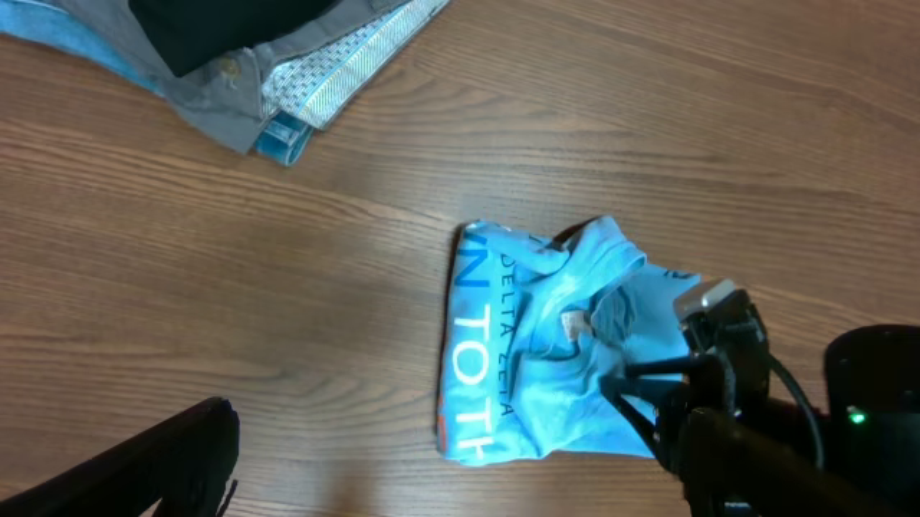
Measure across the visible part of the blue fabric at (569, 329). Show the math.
Actual span ≈ 19.9 cm
Endpoints: (559, 448), (579, 231)
Span in pixels = √((579 − 559)² + (448 − 231)²) = 218 px
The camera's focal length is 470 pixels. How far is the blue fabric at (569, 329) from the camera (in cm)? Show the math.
Depth = focal length × actual span ÷ span in pixels = 470 × 19.9 ÷ 218 = 42.9 cm
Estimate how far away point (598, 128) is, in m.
0.451
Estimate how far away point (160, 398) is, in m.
0.397
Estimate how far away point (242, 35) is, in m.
0.288
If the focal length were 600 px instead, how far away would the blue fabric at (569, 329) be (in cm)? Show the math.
Depth = focal length × actual span ÷ span in pixels = 600 × 19.9 ÷ 218 = 54.8 cm
